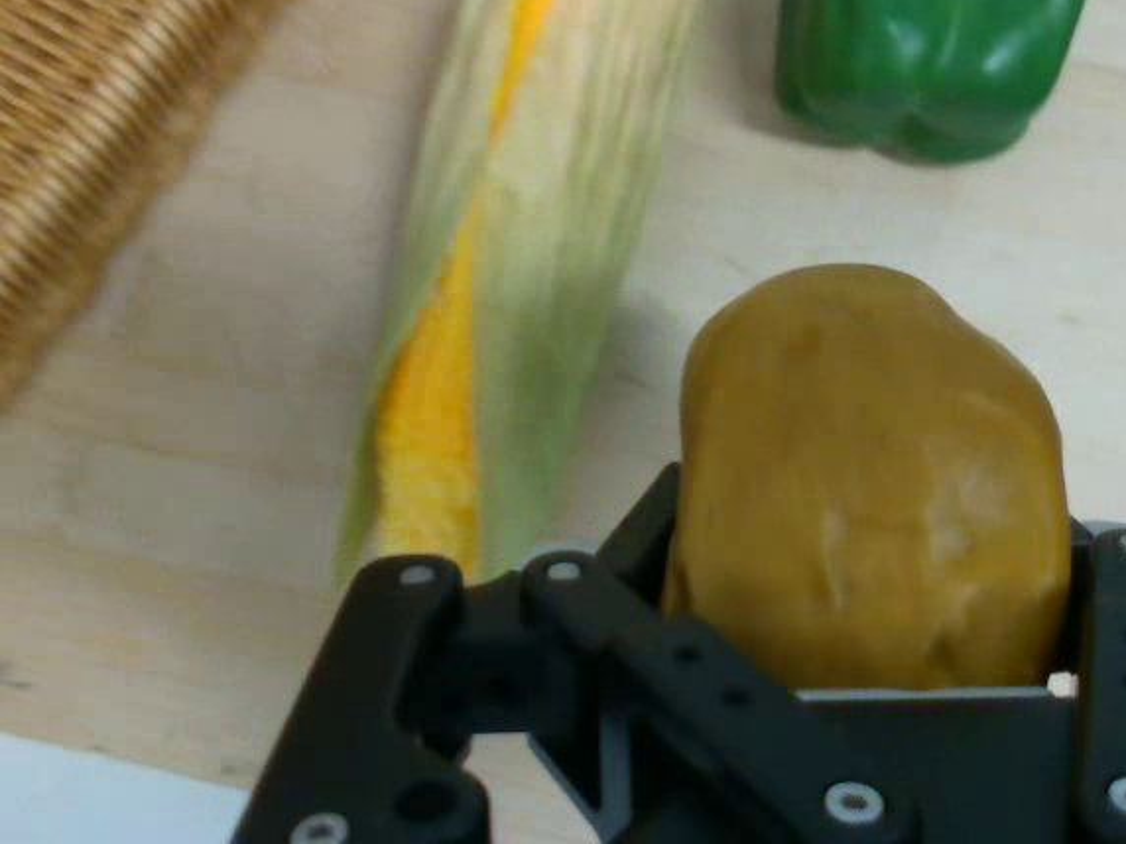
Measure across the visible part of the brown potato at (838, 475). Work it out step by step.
True size ≈ 4.9 cm
Edges: (682, 473), (1064, 480)
Size in pixels = sqrt((1064 - 682)^2 + (480 - 473)^2) = 382 px
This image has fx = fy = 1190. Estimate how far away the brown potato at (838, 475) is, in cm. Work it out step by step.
Depth = focal length * true size / size in pixels = 1190 * 4.9 / 382 = 15.3 cm
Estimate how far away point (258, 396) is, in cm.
28.7
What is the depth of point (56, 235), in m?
0.271
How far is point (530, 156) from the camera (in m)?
0.242
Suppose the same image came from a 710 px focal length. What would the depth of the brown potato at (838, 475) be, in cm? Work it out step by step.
Depth = focal length * true size / size in pixels = 710 * 4.9 / 382 = 9.1 cm
